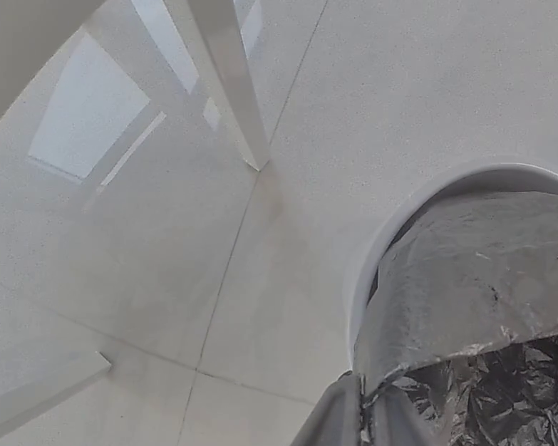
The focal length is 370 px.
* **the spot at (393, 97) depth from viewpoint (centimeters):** 46
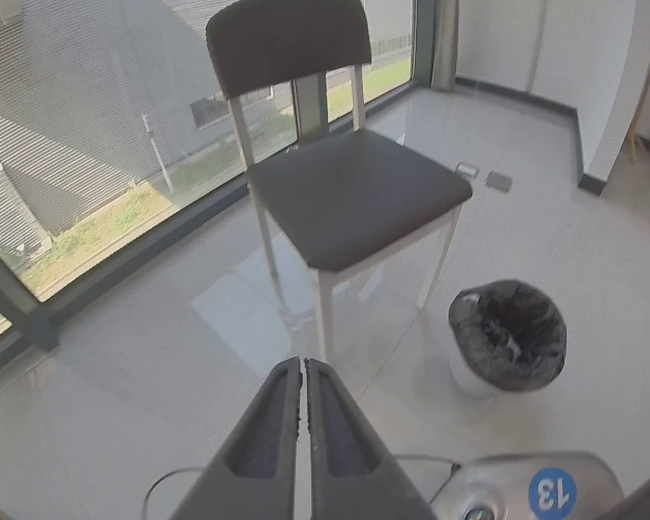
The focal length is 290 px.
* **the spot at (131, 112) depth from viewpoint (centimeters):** 77
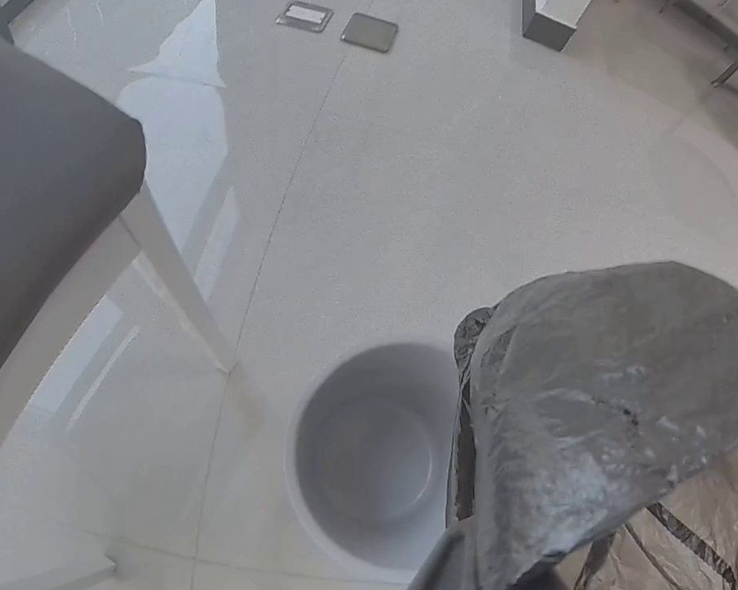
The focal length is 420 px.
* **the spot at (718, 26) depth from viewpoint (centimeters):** 151
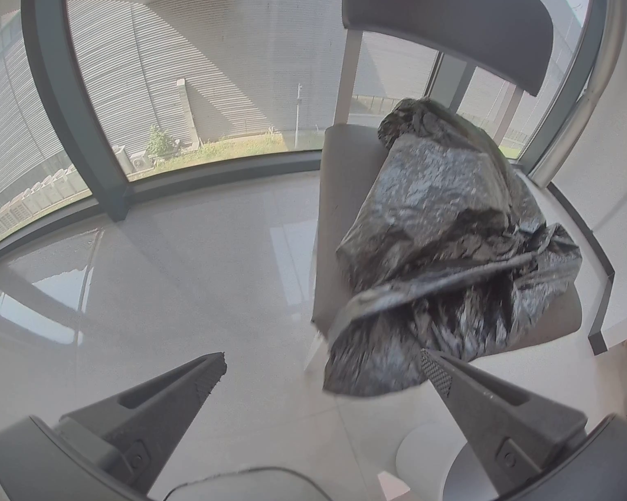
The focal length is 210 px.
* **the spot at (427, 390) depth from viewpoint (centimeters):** 48
